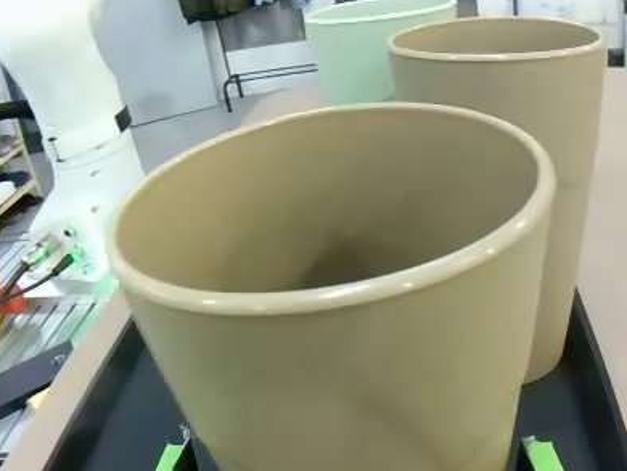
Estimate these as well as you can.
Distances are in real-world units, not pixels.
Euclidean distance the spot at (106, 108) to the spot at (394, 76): 21.3 inches
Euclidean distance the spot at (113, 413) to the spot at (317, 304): 10.4 inches
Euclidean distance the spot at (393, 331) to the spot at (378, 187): 2.4 inches
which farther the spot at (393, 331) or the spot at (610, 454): the spot at (610, 454)
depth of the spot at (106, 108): 26.3 inches
